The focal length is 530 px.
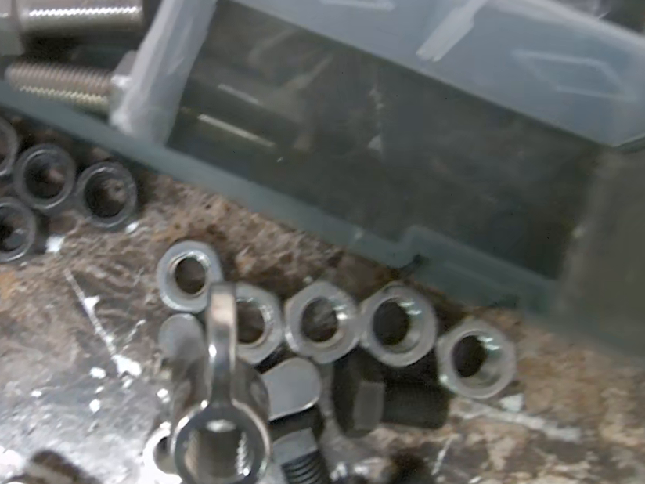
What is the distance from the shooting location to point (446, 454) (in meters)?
0.189

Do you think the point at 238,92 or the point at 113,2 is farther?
the point at 238,92

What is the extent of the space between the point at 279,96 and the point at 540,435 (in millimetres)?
139

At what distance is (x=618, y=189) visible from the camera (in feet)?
0.630

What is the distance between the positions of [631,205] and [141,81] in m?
0.151

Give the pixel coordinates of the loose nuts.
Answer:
(322, 301)

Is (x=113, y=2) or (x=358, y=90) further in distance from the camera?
(x=358, y=90)

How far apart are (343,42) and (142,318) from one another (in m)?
0.114

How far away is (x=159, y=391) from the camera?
175mm

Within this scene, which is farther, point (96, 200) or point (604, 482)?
point (604, 482)

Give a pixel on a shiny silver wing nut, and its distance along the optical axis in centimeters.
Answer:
[218, 438], 8.8 centimeters

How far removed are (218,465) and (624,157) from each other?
0.549ft

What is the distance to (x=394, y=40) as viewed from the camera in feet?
0.578

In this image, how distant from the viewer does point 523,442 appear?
0.193 m

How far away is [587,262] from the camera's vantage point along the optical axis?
0.193m

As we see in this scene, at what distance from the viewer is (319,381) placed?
0.167m

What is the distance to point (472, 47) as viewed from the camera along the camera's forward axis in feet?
0.544

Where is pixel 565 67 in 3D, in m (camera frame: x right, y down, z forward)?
(0.064, -0.045, 0.161)

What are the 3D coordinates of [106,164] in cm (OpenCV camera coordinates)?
(-7.2, -2.4, 16.5)
